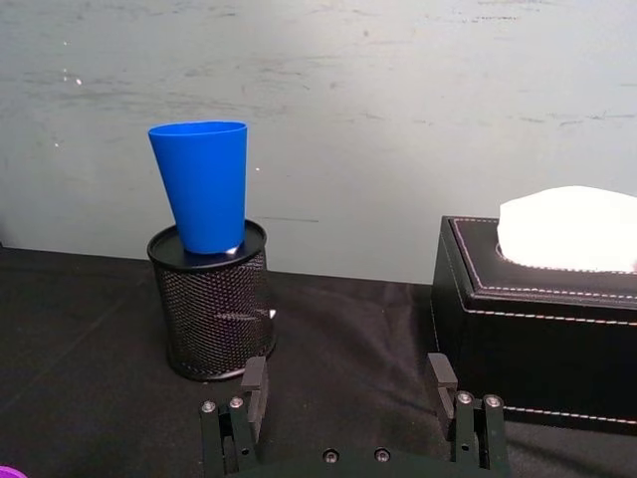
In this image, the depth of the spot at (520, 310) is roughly 0.21 metres.
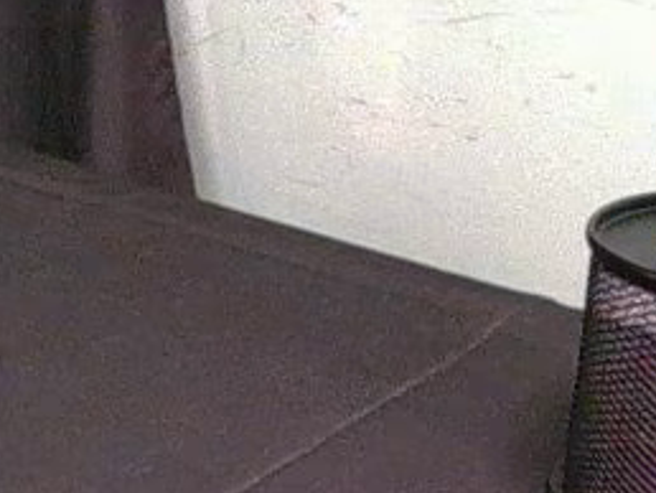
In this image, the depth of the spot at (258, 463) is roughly 0.35 metres.
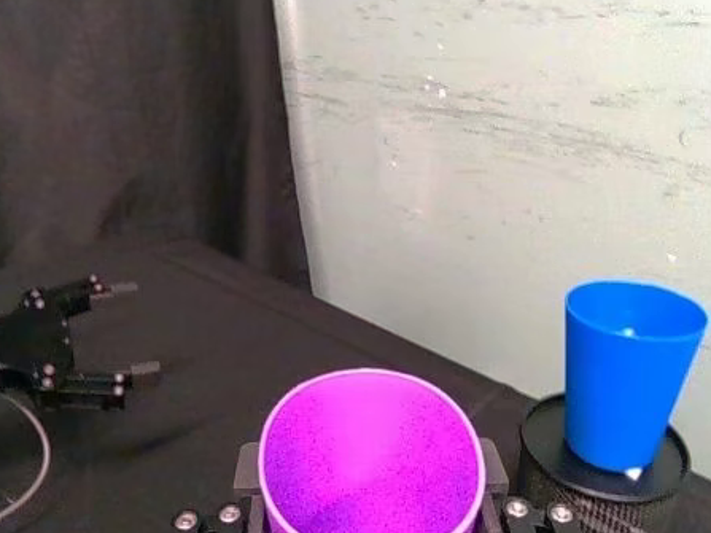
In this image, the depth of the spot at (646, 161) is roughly 0.67 metres.
